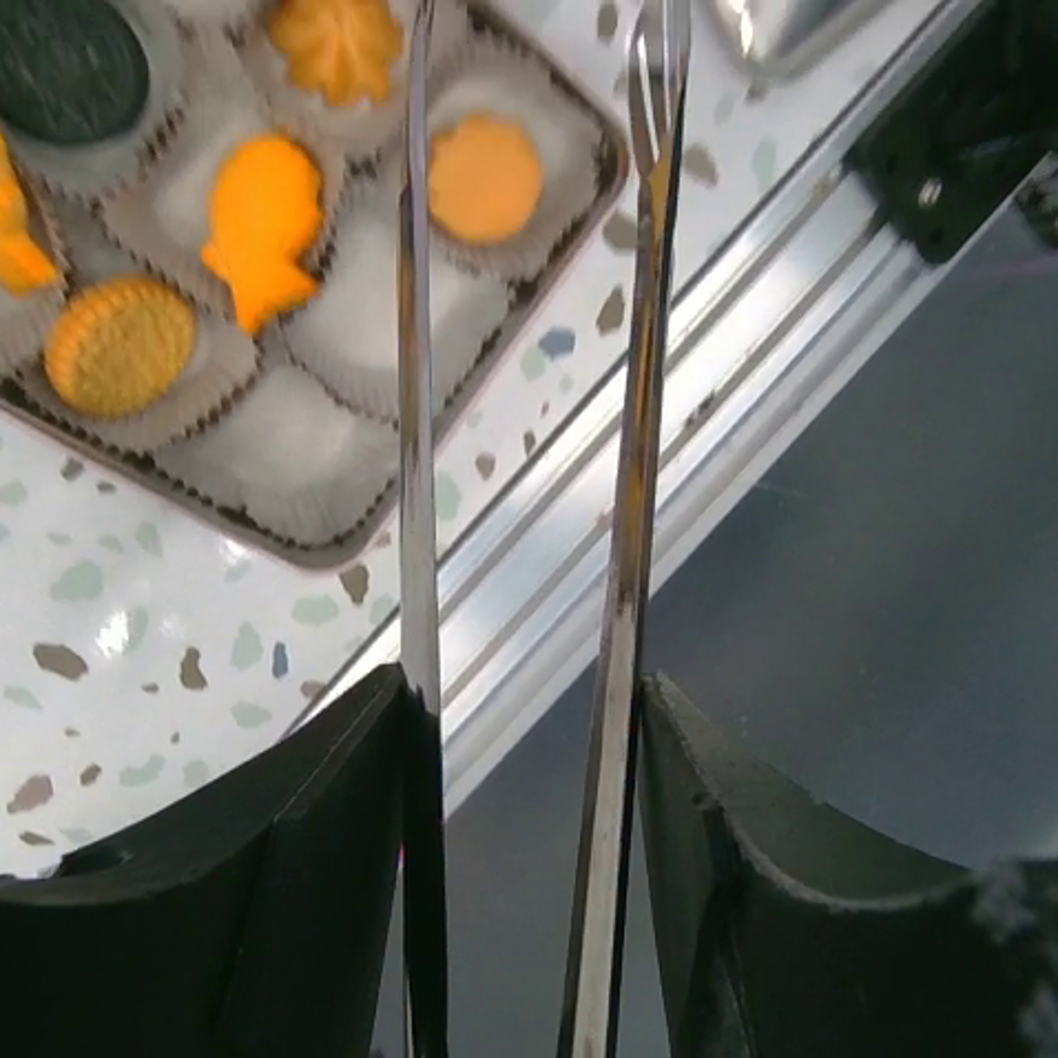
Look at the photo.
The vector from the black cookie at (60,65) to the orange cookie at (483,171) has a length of 128 millimeters.
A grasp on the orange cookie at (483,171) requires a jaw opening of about 39 millimeters.
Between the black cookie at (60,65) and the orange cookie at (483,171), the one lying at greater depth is the orange cookie.
